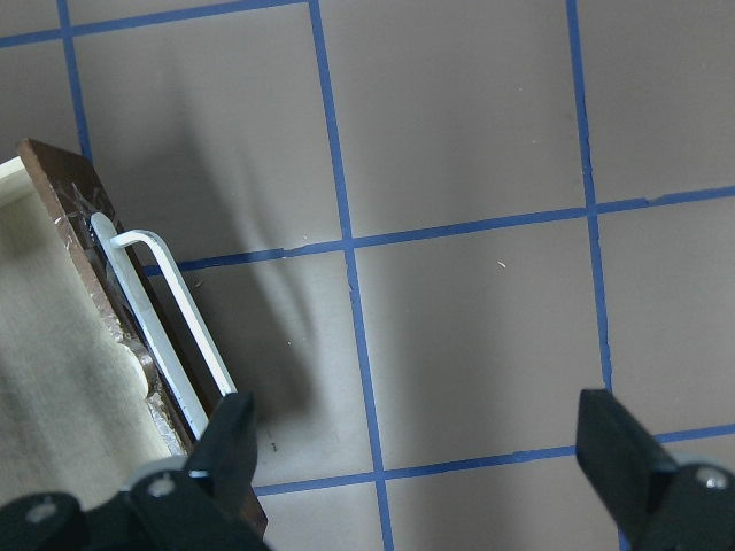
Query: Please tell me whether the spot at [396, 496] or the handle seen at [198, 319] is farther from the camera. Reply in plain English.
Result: It would be the spot at [396, 496].
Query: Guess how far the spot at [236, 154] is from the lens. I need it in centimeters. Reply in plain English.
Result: Approximately 51.9 cm.
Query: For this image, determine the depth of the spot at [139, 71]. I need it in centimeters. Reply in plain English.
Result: Somewhere near 51.2 cm.
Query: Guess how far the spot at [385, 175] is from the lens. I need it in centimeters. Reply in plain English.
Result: It's about 52.0 cm away.
